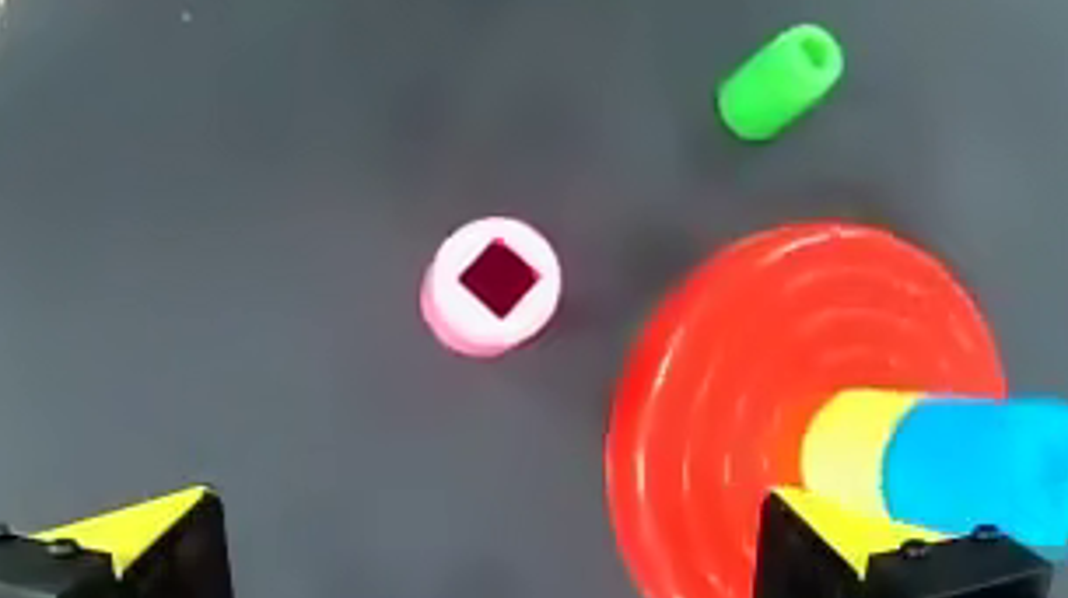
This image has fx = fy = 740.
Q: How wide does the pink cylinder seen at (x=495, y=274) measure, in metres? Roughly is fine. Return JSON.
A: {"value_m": 0.04}
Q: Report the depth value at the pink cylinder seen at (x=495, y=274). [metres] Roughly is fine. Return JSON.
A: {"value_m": 0.20}
